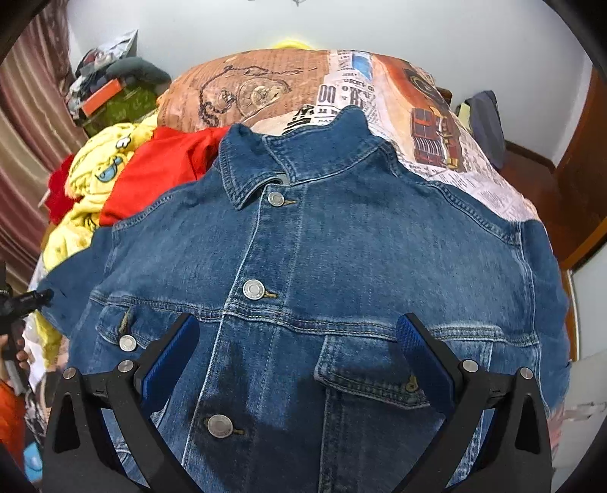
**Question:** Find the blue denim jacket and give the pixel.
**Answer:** column 323, row 266

